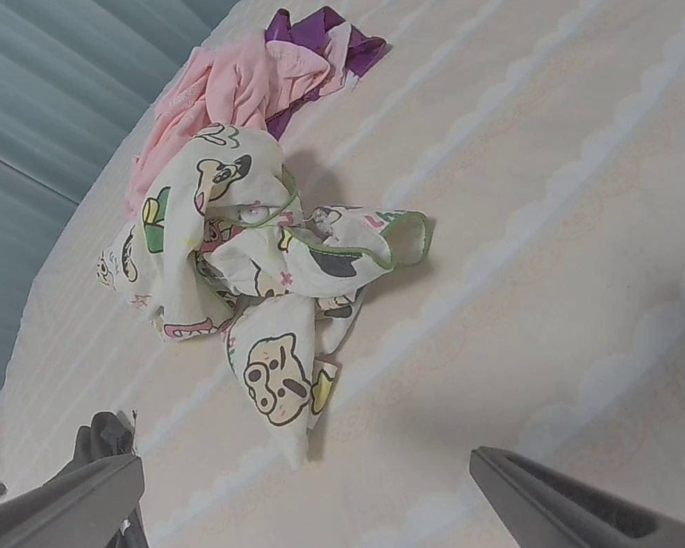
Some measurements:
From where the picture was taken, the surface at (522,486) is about 7 centimeters away.
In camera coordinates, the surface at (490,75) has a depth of 22 centimeters.
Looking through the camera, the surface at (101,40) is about 106 centimeters away.
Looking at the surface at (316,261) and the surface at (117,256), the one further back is the surface at (117,256).
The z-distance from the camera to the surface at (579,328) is 13 centimeters.
